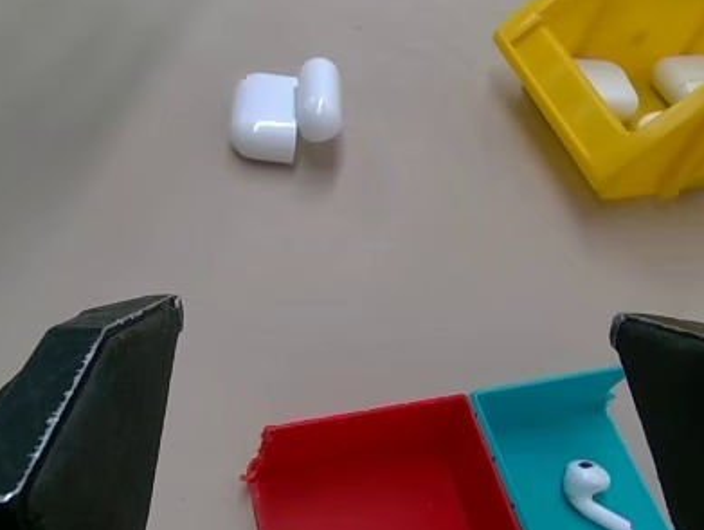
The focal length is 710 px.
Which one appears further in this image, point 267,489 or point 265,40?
point 265,40

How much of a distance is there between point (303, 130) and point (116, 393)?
0.27 m

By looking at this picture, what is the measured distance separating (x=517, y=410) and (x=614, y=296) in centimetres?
9.9

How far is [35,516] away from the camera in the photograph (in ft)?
0.18

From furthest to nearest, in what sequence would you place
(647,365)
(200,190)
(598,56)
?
(598,56), (200,190), (647,365)

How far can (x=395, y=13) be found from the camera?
44.8 cm

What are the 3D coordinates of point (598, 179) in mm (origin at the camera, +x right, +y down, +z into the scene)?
(118, -41, 340)

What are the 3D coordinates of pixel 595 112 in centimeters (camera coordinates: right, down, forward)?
(11.8, -7.4, 34.5)

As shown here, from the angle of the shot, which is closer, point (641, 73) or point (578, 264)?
point (578, 264)

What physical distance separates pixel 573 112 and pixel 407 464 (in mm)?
201

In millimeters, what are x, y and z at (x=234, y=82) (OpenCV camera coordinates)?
(-62, -97, 380)

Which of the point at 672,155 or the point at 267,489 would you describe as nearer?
the point at 267,489

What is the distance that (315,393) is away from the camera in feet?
0.87

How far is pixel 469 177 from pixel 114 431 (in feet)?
1.01

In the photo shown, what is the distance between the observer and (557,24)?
391 mm

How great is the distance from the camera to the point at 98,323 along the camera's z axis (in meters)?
0.08

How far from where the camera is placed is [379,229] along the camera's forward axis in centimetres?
32.9

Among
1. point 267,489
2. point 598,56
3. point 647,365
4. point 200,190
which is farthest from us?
point 598,56

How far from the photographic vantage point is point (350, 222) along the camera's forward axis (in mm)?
329

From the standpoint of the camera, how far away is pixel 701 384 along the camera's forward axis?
79 millimetres

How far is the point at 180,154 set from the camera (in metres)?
0.34

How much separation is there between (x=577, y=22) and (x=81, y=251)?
0.29 metres

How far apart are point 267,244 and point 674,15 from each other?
0.29 meters
